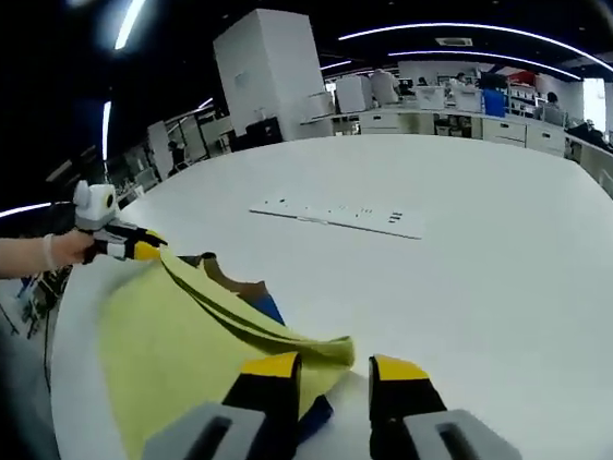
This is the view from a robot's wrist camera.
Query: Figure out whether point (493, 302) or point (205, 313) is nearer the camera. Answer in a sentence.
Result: Looking at point (205, 313) and point (493, 302), the camera sits closer to point (493, 302).
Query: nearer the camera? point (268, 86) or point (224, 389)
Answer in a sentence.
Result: Comparing point (268, 86) and point (224, 389), the smaller distance from the camera belongs to point (224, 389).
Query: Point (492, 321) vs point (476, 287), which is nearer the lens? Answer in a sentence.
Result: Between point (492, 321) and point (476, 287), the one closer to the camera is point (492, 321).
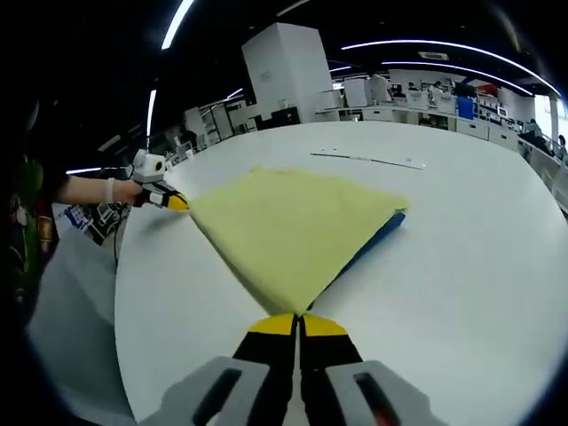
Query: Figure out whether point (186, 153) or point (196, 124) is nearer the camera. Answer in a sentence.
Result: Looking at point (196, 124) and point (186, 153), the camera sits closer to point (186, 153).
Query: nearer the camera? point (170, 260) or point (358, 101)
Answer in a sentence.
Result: Comparing point (170, 260) and point (358, 101), the smaller distance from the camera belongs to point (170, 260).
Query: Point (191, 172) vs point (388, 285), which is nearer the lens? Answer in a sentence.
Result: Between point (191, 172) and point (388, 285), the one closer to the camera is point (388, 285).
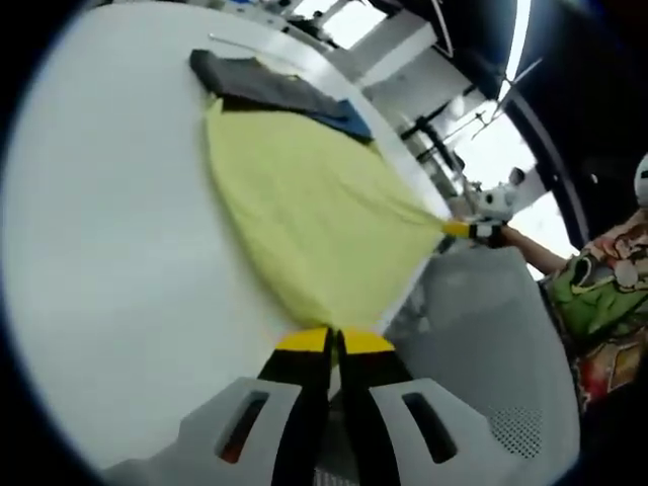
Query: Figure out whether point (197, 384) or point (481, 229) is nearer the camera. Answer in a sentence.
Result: Looking at point (481, 229) and point (197, 384), the camera sits closer to point (197, 384).
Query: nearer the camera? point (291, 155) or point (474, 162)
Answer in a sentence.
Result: Comparing point (291, 155) and point (474, 162), the smaller distance from the camera belongs to point (291, 155).
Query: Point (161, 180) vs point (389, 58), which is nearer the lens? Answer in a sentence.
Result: Between point (161, 180) and point (389, 58), the one closer to the camera is point (161, 180).
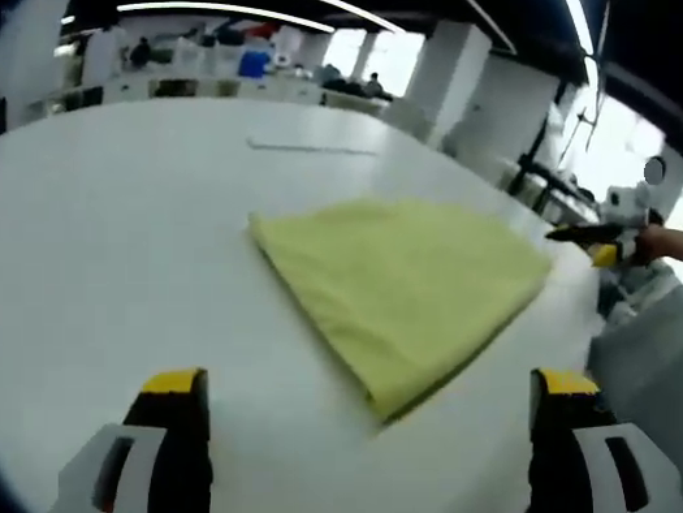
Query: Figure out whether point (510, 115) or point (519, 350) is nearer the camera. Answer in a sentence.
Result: Looking at point (519, 350) and point (510, 115), the camera sits closer to point (519, 350).
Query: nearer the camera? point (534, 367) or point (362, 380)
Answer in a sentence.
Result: Comparing point (534, 367) and point (362, 380), the smaller distance from the camera belongs to point (362, 380).
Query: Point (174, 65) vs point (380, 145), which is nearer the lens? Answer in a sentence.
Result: Between point (174, 65) and point (380, 145), the one closer to the camera is point (380, 145).
